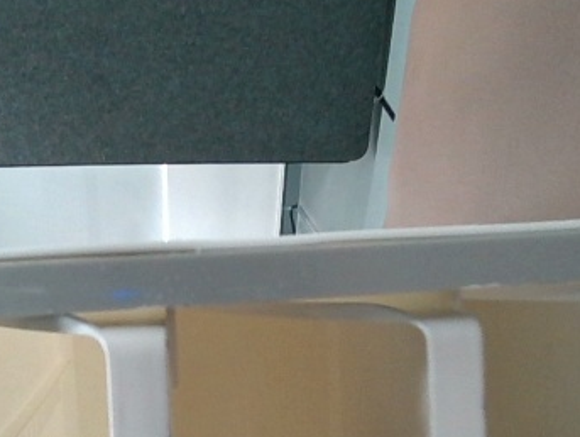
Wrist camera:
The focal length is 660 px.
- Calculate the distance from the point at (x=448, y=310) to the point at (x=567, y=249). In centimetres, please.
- 2.6 cm
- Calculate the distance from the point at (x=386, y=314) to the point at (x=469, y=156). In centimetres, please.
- 35.9 cm
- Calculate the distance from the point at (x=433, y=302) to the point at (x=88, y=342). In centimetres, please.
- 29.7 cm
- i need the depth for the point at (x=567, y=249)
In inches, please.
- 5.5 in
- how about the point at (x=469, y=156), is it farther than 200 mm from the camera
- yes
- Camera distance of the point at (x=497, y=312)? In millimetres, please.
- 221 mm
